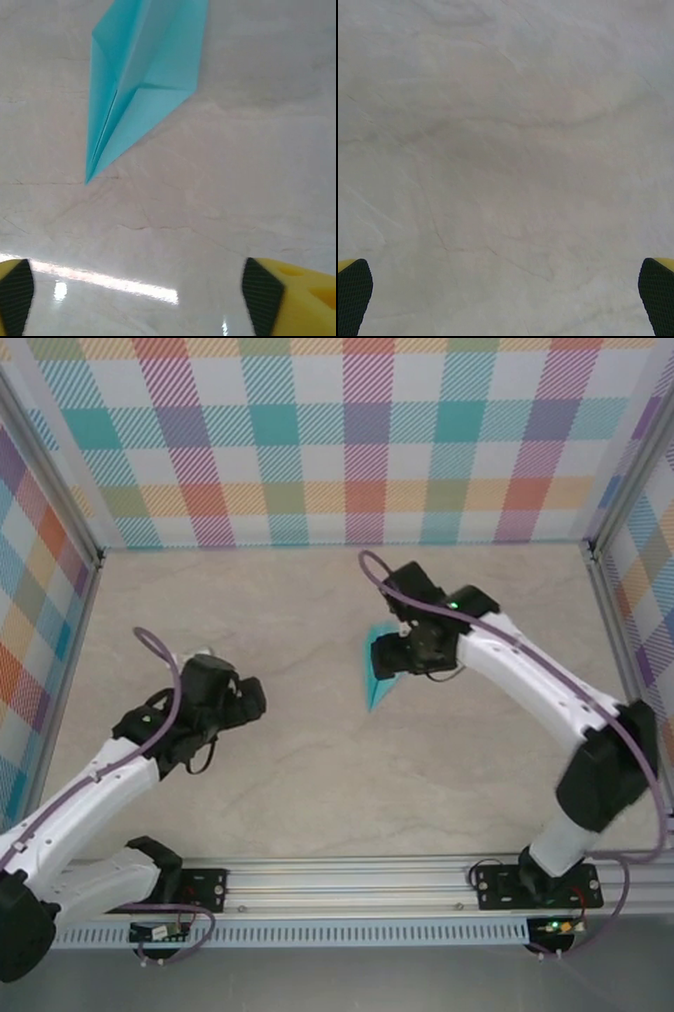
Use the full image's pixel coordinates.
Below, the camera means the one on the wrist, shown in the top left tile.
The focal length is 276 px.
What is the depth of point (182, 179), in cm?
26.2
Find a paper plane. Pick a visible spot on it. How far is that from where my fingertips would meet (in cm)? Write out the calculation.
Where the fingertips would meet: at (137, 272), depth: about 9.3 cm
Paper plane: at (140, 77), depth: about 25.5 cm
Ahead = object depth - fingertip depth = 25.5 - 9.3 = 16.2 cm
Right of the fingertips: about 0.5 cm
Down from the fingertips: about -12.0 cm
Distance = sqrt(ahead^2 + right^2 + down^2) = sqrt(16.2^2 + 0.5^2 + (-12.0)^2) = 20.2 cm
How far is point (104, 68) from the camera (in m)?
0.26
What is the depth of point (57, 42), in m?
0.26
